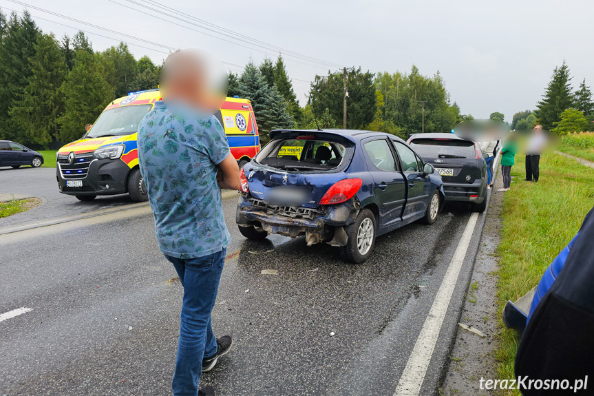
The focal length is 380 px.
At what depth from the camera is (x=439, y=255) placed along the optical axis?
5.20 m

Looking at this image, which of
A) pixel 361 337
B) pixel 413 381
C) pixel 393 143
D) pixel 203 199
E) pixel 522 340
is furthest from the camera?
pixel 393 143

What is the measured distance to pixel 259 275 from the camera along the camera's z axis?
4418mm

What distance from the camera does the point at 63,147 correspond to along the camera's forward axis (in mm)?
9086

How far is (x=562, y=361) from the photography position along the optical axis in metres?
0.83

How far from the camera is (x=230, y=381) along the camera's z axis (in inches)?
99.5

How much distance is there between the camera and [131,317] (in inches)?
134

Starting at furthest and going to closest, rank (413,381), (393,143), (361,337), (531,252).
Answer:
(393,143) > (531,252) > (361,337) > (413,381)

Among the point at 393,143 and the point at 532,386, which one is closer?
the point at 532,386

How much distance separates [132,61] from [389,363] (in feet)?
277

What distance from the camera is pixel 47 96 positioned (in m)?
46.2

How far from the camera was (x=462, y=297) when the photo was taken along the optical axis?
3863mm

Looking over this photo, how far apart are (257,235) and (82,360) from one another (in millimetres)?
3114

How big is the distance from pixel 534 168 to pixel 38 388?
13.2 meters

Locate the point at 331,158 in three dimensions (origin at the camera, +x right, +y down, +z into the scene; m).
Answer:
(0.48, -0.56, 5.26)

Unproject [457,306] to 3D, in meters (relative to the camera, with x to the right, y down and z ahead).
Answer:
(1.55, 1.05, 3.65)

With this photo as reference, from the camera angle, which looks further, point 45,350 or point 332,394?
point 45,350

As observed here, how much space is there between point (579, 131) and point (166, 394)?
43.6 meters

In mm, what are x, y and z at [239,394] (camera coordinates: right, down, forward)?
(-369, 1252, 2404)

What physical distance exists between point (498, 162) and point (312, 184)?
68.0 feet

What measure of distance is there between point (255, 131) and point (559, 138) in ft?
27.1

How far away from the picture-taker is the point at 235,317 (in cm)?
340

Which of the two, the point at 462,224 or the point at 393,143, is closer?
the point at 393,143
